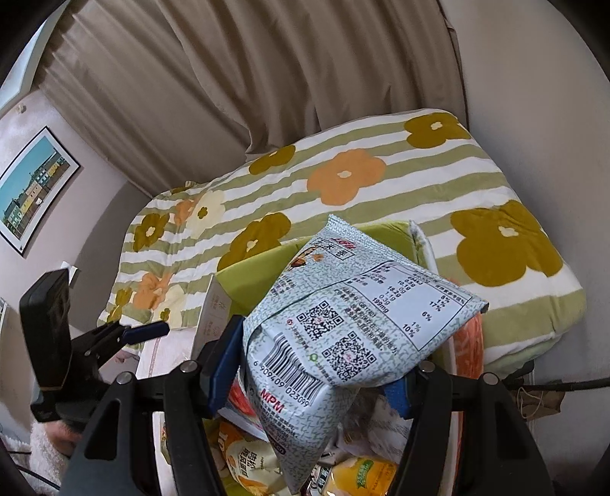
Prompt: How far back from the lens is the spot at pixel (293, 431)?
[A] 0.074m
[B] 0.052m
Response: A

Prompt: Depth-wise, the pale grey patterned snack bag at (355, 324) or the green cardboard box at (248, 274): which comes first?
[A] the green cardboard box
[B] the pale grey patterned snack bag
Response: B

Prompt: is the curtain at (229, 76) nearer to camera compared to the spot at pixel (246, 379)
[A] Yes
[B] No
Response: B

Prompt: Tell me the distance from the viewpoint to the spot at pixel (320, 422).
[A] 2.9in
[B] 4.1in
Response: A

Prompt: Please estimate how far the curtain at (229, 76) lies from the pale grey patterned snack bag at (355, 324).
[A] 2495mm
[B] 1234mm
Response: B

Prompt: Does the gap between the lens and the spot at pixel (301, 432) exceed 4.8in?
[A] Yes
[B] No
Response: B

